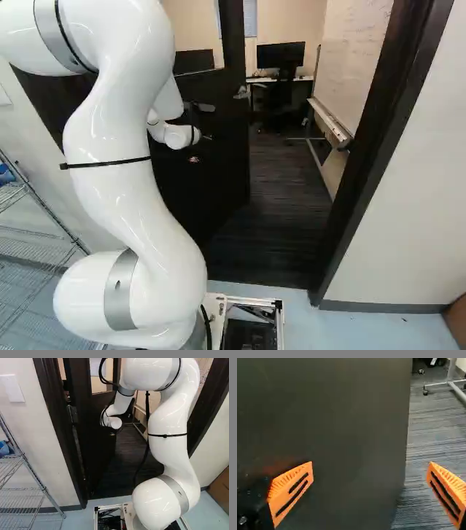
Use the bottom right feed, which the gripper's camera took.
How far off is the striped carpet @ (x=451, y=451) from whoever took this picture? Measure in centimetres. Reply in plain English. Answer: The striped carpet @ (x=451, y=451) appears at a camera distance of 116 centimetres.
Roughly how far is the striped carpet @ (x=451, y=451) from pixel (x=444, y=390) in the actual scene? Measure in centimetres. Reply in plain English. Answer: Straight-line distance, the striped carpet @ (x=451, y=451) to pixel (x=444, y=390): 92 centimetres.
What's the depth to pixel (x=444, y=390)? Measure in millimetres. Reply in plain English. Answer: In this image, the depth of pixel (x=444, y=390) is roughly 1708 millimetres.
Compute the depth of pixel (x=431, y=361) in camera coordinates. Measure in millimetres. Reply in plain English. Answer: The estimated depth of pixel (x=431, y=361) from the camera is 2117 millimetres.
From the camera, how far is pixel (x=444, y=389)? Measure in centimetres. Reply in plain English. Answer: Pixel (x=444, y=389) has a depth from the camera of 173 centimetres.
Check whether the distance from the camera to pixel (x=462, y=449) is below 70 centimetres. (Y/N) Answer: N
